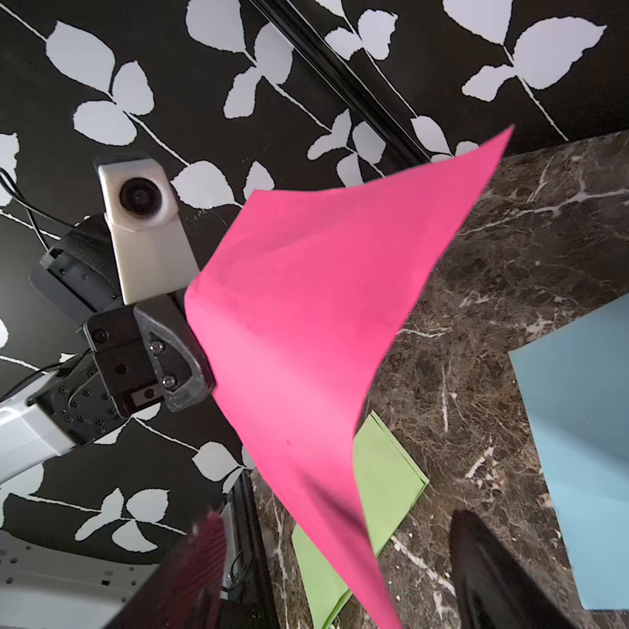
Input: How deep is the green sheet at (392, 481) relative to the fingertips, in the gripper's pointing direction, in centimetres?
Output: Moving straight along its axis, the tool tip reaches the level of the green sheet at (392, 481) after 23.7 cm.
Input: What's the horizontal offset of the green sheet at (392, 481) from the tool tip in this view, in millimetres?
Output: Measured left/right from the fingertips, the green sheet at (392, 481) sits 69 mm to the right.
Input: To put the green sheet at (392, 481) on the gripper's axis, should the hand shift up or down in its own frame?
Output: In the gripper's frame, the vertical direction toward the green sheet at (392, 481) is down.
